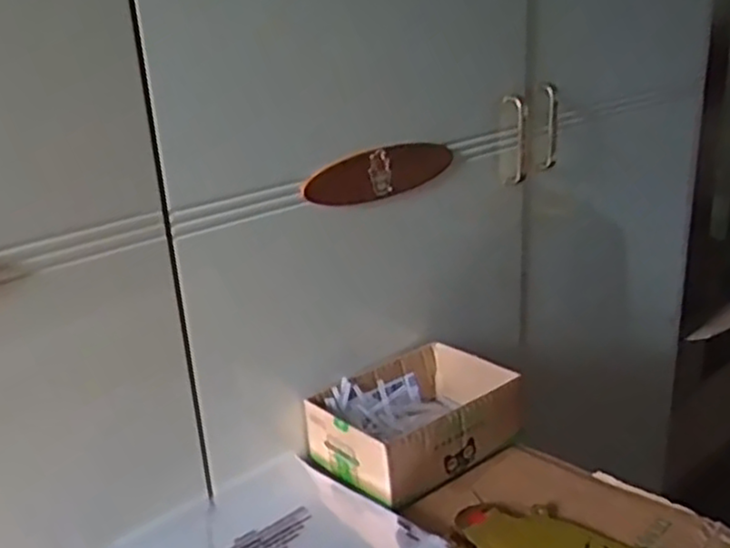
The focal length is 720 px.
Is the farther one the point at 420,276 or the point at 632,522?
the point at 420,276

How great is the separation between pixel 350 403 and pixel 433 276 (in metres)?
0.259

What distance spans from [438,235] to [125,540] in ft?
1.622

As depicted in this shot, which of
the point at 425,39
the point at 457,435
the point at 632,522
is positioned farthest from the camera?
the point at 425,39

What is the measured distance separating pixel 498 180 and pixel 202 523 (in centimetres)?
50.3

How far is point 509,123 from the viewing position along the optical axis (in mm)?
836

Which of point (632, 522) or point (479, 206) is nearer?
point (632, 522)

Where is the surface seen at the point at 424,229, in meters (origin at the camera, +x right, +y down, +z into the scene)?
(0.074, -0.055, 0.896)

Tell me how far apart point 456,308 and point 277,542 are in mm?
421

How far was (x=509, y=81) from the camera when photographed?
2.712 ft

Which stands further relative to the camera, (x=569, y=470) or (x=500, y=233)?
(x=500, y=233)

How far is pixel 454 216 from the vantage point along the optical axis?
2.924ft

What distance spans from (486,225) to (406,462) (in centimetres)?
36.6

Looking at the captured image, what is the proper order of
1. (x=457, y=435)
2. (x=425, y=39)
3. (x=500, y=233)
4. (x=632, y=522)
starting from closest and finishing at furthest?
(x=632, y=522) < (x=457, y=435) < (x=425, y=39) < (x=500, y=233)

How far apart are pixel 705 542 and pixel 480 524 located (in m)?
0.182

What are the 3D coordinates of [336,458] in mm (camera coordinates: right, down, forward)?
(-27, 176, 689)

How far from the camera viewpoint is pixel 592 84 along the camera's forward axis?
140.8 cm

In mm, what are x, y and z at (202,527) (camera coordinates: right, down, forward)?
(-149, 233, 661)

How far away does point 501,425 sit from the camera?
70.9 cm

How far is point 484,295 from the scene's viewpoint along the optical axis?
933 mm

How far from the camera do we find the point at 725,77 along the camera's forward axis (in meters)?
2.377

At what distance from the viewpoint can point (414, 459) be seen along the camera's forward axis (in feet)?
2.117

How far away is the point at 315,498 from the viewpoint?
2.389 ft
